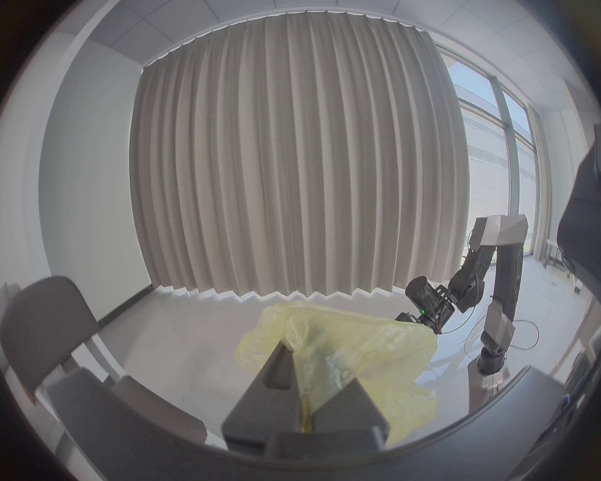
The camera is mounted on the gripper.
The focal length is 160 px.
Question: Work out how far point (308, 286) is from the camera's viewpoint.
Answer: Close to 1.41 m.

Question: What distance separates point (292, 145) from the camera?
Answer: About 1.11 m from the camera.

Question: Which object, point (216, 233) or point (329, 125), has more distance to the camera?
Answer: Point (216, 233) sits farther back.

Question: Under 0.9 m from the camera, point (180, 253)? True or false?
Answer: false

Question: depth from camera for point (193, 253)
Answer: The camera is 1.39 m from point (193, 253).

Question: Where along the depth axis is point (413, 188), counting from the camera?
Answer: 1.09 m.

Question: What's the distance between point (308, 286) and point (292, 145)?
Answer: Roughly 1.16 m.

